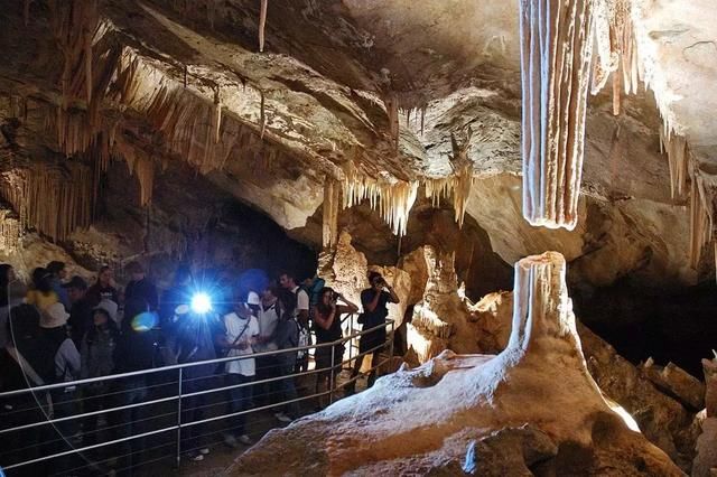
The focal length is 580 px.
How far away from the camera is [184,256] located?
13.6 meters

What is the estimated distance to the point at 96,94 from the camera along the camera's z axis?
727 cm

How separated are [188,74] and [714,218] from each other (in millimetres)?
5958

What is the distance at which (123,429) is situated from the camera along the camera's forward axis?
4777mm

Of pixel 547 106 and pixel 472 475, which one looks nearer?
pixel 472 475

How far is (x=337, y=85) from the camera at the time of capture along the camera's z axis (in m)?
6.48

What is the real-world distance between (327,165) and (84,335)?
5525mm

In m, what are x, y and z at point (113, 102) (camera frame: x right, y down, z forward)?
(-3.41, -1.89, 8.05)

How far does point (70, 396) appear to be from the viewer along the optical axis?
14.9 feet

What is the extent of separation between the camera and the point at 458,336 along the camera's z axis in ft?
29.2

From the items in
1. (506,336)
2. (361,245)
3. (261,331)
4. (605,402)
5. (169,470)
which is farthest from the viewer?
(361,245)

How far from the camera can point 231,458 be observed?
195 inches

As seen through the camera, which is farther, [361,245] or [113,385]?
[361,245]

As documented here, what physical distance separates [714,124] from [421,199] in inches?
317

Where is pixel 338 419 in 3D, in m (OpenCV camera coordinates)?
(-0.13, 1.18, 3.77)

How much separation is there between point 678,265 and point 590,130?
4731 mm

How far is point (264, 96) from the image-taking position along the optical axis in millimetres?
7207

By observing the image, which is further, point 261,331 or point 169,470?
point 261,331

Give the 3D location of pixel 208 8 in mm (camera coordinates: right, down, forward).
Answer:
(-1393, -2144, 5387)

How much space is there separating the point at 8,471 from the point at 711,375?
276 inches

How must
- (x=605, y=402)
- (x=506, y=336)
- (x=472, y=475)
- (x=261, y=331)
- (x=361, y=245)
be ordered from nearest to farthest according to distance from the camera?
1. (x=472, y=475)
2. (x=605, y=402)
3. (x=261, y=331)
4. (x=506, y=336)
5. (x=361, y=245)

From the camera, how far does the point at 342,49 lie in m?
5.86

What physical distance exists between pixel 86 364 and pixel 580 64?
168 inches
